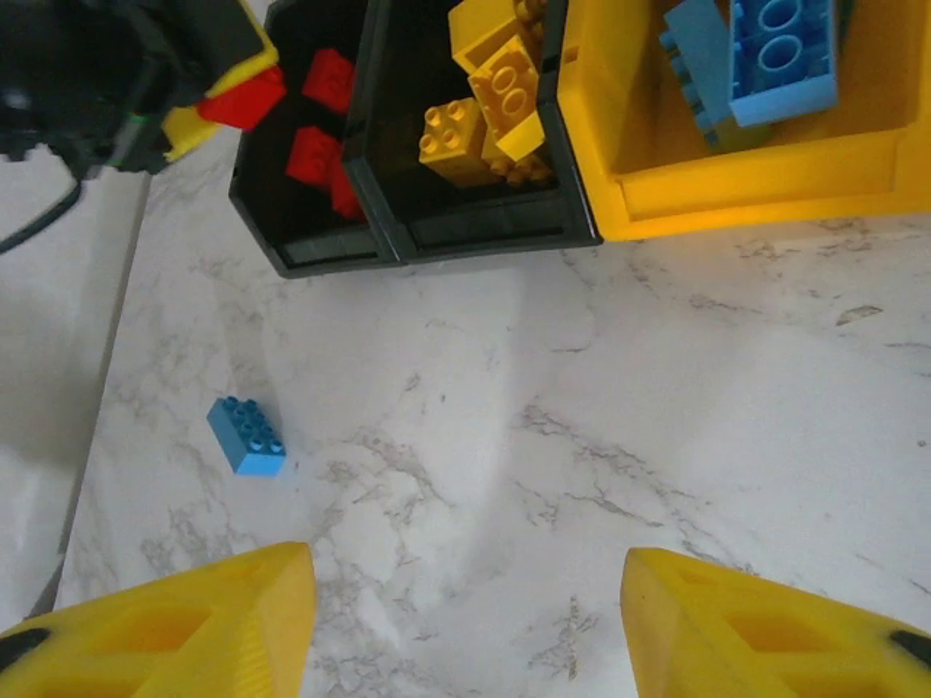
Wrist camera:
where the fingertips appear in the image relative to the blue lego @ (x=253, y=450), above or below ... Below
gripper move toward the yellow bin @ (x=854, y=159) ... Right by 126 mm, then up by 52 mm, then forward by 128 mm
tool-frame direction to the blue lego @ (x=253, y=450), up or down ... Down
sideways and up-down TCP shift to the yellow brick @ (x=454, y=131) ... Left by 9 mm, then up by 53 mm
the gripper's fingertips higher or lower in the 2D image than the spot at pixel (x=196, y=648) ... Higher
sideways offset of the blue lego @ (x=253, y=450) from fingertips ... Left by 147 mm
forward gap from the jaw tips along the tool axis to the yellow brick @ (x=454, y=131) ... 252 mm
